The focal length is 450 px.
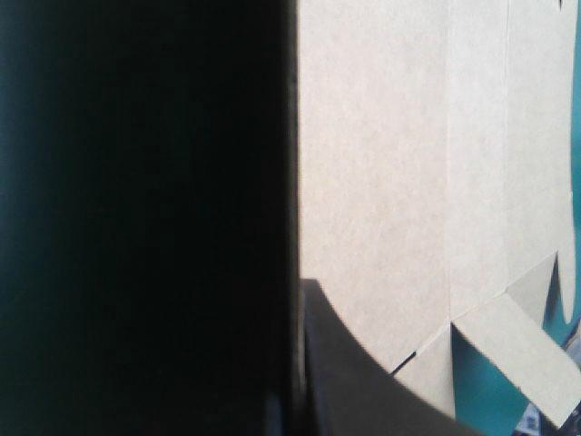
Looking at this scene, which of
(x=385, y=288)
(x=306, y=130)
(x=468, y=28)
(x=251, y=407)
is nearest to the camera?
(x=251, y=407)

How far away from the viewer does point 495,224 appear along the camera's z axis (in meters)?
0.381

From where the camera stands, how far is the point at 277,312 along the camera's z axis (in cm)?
9.7

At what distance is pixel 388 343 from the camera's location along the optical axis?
10.13 inches

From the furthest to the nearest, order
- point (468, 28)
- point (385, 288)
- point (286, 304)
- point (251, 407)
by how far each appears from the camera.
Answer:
1. point (468, 28)
2. point (385, 288)
3. point (286, 304)
4. point (251, 407)

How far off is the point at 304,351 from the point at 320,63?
0.149m

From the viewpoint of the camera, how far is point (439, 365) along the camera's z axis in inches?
12.23

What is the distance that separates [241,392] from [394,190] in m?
0.202

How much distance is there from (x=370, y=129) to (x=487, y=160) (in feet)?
0.563

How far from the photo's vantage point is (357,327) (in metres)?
0.233

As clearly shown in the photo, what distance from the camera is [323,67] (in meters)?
0.206

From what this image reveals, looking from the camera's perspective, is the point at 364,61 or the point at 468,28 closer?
the point at 364,61

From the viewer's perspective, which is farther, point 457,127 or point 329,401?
point 457,127

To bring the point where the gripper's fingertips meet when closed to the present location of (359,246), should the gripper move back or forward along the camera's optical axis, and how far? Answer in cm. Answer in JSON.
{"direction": "forward", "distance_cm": 11.3}

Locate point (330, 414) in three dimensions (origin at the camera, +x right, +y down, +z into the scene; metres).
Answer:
(0.006, 0.030, 0.062)

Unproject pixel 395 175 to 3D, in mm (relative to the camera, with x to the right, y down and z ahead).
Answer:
(62, -11, 257)

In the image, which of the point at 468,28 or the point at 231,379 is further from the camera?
the point at 468,28

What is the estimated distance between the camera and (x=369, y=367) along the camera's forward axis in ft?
0.251

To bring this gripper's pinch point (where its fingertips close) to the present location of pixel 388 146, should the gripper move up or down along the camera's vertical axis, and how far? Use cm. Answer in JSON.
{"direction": "up", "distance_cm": 5.9}

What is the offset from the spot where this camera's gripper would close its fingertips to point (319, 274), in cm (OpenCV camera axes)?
(1.3, 0.5, 8.9)

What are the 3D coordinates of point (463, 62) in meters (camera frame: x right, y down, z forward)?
(0.124, -0.094, 0.318)

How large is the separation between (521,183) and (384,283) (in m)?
0.249

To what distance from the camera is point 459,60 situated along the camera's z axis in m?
0.314

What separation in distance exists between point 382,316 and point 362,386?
189 millimetres

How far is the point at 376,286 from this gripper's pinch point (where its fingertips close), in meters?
0.135

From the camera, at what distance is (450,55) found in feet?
0.994
